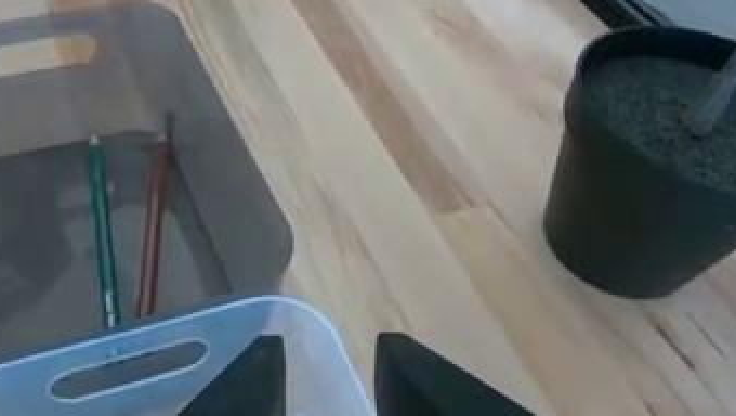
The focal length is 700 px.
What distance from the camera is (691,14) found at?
94.70 inches

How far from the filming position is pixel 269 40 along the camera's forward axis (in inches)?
19.63

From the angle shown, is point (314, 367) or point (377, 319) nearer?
point (314, 367)

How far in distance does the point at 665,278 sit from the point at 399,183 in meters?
0.15

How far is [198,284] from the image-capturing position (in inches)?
13.62

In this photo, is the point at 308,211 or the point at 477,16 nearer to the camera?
the point at 308,211

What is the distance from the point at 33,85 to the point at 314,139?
0.546 ft

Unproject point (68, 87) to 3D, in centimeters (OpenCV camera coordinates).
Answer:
(-16.7, -6.7, 37.4)

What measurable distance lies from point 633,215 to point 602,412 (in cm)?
9.2

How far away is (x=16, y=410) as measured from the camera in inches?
9.40

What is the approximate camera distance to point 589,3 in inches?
23.27

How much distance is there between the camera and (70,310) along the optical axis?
322mm

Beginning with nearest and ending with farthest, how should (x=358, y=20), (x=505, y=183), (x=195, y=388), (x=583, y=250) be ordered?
1. (x=195, y=388)
2. (x=583, y=250)
3. (x=505, y=183)
4. (x=358, y=20)

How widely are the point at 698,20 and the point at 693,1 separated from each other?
4.76 inches

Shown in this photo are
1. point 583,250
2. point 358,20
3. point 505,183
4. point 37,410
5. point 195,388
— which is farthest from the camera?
point 358,20

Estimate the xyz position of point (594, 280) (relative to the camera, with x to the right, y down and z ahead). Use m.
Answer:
(0.117, 0.039, 0.391)

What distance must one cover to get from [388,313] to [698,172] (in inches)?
6.05

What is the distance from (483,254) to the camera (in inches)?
15.60

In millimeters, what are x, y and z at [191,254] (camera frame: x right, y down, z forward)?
(-92, 24, 358)

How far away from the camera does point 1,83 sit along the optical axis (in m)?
0.35

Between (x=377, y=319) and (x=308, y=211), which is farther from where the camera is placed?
(x=308, y=211)

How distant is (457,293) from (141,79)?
211mm

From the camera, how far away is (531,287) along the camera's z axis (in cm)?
38.6
